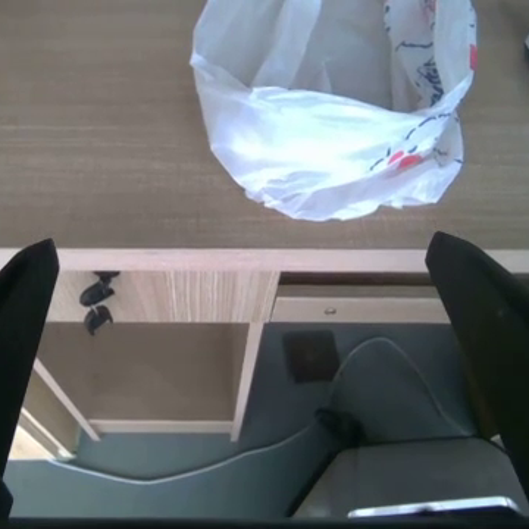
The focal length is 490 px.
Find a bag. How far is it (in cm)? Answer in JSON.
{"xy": [343, 109], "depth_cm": 30.8}
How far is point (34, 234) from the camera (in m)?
0.363
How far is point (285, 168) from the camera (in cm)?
33.7
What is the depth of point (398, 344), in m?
1.048
